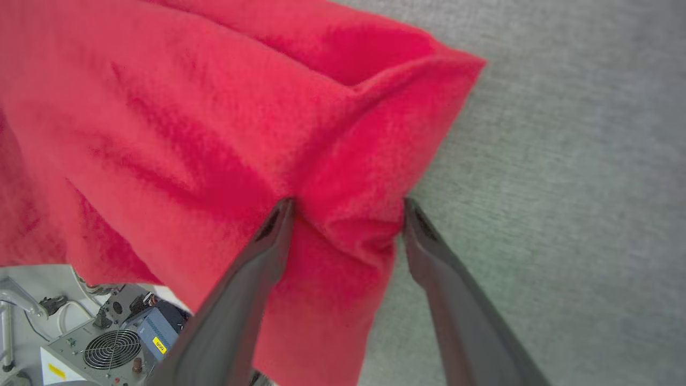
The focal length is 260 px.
[request] From the camera, how far is the spot at (499, 128)?
[reply] 88 millimeters
[request] From the camera, how far is the garment @ (187, 106)?
[reply] 113 millimeters
[request] From the camera, how far is the spot at (134, 146)?
[reply] 124 millimeters
[request] From the camera, how far is the spot at (375, 61)?
[reply] 91 millimeters
[request] From the camera, how far is the spot at (163, 141)?
[reply] 120 millimeters
[request] From the camera, how far is the spot at (459, 339)?
[reply] 61 millimeters
[request] What's the depth to the spot at (443, 91)?
[reply] 86 millimeters
[request] What's the distance from my viewpoint to the spot at (408, 190)?
[reply] 99 millimeters
